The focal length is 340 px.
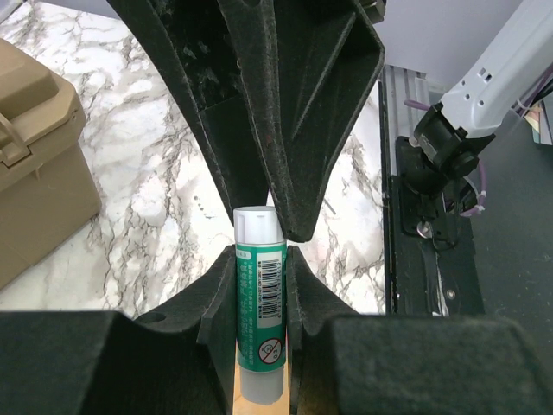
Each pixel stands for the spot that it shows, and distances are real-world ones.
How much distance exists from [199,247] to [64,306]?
0.162 meters

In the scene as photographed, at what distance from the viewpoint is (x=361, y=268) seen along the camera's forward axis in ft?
1.506

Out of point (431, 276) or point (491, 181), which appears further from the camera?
point (491, 181)

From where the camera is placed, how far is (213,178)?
132mm

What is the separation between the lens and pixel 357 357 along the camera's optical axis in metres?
0.032

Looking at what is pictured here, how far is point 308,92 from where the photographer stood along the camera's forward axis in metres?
0.116

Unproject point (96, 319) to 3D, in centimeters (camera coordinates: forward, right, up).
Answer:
(3.4, -1.8, -1.1)

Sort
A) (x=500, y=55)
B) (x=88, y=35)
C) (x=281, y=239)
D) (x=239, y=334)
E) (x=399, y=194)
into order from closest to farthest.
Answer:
(x=239, y=334), (x=281, y=239), (x=500, y=55), (x=399, y=194), (x=88, y=35)

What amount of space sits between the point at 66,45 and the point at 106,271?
0.455 meters

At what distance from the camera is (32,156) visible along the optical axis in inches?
10.77

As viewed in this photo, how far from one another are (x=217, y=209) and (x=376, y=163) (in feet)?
0.911

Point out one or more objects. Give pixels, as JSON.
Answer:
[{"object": "green glue stick", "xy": [259, 298]}]

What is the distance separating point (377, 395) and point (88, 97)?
63.7cm

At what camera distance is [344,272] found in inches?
17.78

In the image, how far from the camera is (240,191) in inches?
5.33

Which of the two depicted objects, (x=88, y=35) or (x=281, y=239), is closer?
(x=281, y=239)

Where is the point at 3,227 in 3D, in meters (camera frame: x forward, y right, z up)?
(0.316, -0.260, -0.015)

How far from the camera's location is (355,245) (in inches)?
18.77
